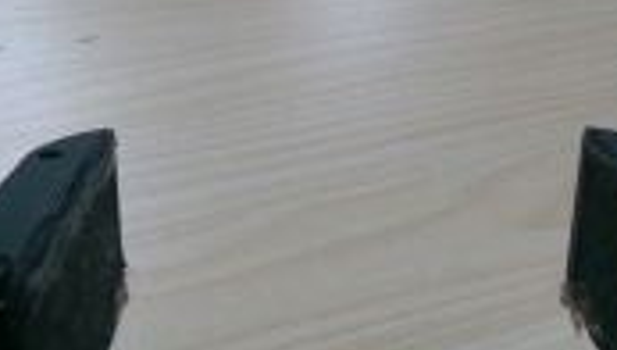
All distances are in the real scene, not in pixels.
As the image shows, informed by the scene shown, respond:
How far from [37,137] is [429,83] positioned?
13.7 centimetres

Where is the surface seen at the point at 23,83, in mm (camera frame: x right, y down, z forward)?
(-97, -31, 260)

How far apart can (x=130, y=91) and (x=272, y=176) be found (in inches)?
2.65

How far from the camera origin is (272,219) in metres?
0.209

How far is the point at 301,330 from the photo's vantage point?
0.177 meters

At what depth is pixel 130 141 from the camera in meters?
0.236

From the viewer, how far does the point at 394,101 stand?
268 millimetres

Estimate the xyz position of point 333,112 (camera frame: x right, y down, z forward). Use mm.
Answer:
(8, -21, 258)

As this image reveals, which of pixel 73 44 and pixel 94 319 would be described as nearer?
pixel 94 319

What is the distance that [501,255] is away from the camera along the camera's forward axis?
20.5 centimetres

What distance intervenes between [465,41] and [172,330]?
19.1 cm

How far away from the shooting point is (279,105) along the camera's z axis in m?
0.260

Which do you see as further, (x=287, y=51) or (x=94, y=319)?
(x=287, y=51)

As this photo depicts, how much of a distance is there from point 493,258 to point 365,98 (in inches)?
3.42

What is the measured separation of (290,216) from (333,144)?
0.039m

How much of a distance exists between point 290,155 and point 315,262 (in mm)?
49

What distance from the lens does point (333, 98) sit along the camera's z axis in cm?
26.8

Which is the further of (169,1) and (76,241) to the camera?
(169,1)

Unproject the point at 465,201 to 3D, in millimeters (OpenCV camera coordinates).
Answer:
(44, 7, 222)

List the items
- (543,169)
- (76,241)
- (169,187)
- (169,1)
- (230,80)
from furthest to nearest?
(169,1) → (230,80) → (543,169) → (169,187) → (76,241)

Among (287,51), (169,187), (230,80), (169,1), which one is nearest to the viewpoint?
(169,187)

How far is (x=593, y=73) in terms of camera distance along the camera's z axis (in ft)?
0.978

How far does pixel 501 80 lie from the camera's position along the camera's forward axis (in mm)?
287
